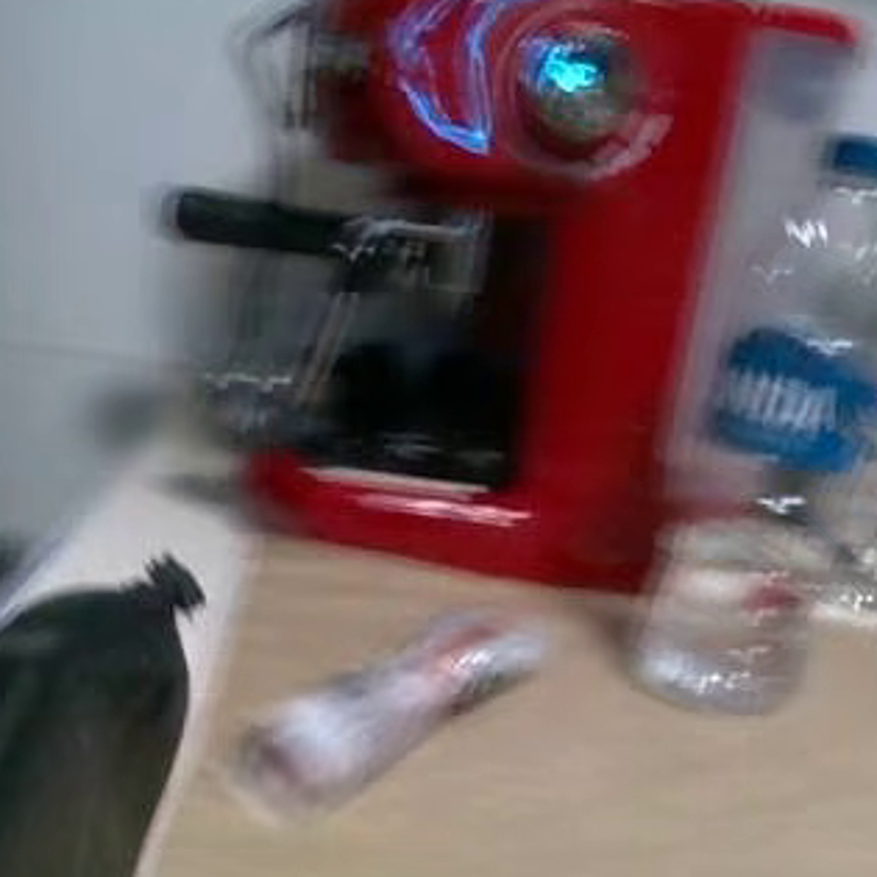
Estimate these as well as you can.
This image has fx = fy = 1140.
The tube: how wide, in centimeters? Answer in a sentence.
The true width of the tube is 3.0 centimetres.
